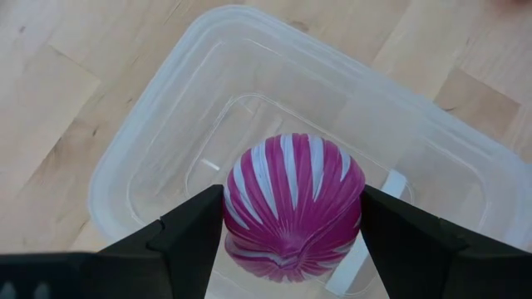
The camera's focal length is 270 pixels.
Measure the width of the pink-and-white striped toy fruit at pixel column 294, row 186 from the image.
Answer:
Close to 1.9 in.
